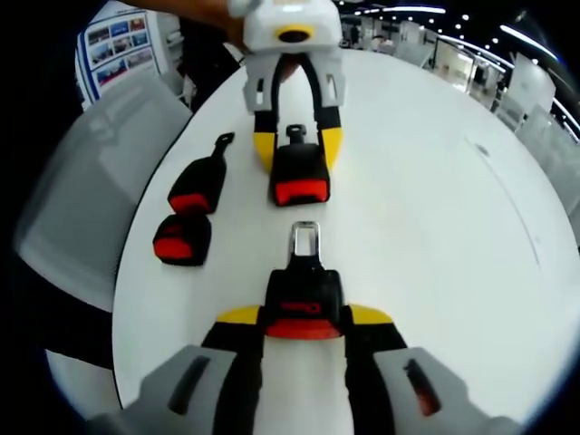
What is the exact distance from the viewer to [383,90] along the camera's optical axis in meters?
0.365

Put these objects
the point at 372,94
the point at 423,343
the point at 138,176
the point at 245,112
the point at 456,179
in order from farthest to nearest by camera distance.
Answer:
the point at 372,94, the point at 245,112, the point at 138,176, the point at 456,179, the point at 423,343

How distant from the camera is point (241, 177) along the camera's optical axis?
0.677 feet

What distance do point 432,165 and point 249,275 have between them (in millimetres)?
254

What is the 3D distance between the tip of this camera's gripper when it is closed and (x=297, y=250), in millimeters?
46

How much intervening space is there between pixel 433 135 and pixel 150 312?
457 mm

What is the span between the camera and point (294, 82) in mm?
401

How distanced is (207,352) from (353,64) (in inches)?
35.67

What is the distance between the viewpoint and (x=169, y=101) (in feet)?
0.949

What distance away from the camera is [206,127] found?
0.975ft

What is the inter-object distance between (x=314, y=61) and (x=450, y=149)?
256mm

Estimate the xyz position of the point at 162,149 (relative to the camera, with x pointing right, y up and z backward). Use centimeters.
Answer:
(-26.5, 14.2, -28.8)

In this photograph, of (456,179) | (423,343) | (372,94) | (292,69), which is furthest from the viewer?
(372,94)

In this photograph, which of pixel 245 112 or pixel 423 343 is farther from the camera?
pixel 245 112

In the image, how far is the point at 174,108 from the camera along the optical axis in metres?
0.307

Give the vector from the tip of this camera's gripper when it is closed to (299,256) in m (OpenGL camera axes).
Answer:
(-0.003, 0.037, -0.016)

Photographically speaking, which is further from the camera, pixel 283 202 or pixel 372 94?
pixel 372 94

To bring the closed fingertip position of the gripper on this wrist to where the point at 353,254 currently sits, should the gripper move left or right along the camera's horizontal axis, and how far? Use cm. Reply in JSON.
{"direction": "right", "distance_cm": 4.1}

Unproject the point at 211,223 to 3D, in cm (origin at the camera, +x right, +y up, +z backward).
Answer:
(-8.4, -0.1, -17.4)

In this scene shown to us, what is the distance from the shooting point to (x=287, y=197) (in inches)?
6.31

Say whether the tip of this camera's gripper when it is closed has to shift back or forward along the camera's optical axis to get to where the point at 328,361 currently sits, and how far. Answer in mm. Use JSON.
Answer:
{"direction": "back", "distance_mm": 20}

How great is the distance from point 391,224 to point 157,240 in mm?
208

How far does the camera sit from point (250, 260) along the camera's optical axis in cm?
15.1

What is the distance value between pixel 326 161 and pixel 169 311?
205mm

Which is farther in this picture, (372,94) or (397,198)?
(372,94)

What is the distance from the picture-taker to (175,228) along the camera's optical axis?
13.7cm

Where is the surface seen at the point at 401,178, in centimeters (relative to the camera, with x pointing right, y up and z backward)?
(11.7, 4.9, -18.9)
